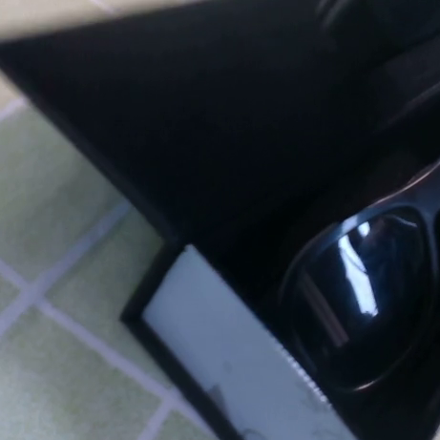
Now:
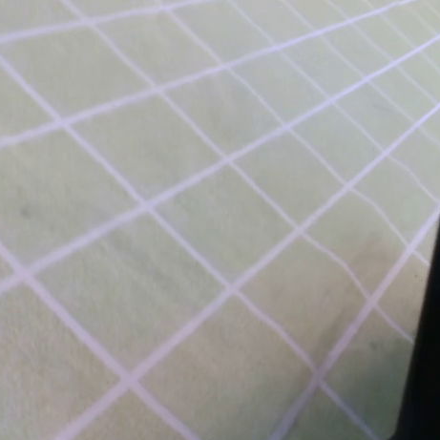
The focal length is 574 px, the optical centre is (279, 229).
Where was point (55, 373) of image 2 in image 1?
out of view
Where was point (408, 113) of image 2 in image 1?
out of view
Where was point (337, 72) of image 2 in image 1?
out of view
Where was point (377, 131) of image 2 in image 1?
out of view
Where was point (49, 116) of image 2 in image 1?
out of view
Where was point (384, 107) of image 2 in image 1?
out of view
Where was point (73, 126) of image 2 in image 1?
out of view
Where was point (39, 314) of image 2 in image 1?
out of view
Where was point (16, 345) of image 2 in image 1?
out of view
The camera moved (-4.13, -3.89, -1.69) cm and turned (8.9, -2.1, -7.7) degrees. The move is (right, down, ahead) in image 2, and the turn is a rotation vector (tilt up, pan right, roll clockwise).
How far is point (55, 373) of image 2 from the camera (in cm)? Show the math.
Same point in image 1: out of view, so can't triangulate
Estimated depth ≈ 13.9 cm
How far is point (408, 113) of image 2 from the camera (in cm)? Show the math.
Same point in image 1: out of view, so can't triangulate
Estimated depth ≈ 32.9 cm
